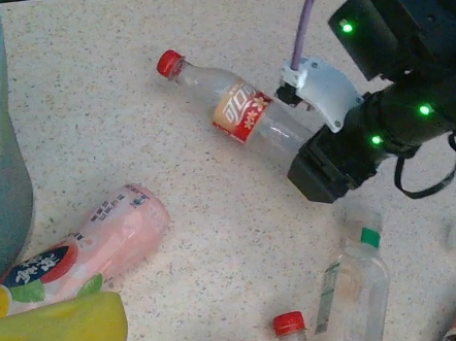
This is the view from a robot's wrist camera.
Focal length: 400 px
(1) Suppose a bug flipped the camera feed horizontally. Would the red cap at pixel (290, 322) then show up to the right or left of the pink bottle at pixel (121, 231)?
A. left
B. right
Solution: A
(2) Suppose the robot picks up the pink bottle at pixel (121, 231), then the red cap at pixel (290, 322). Which way does its hand move between the picks, right or left?
A. right
B. left
Solution: A
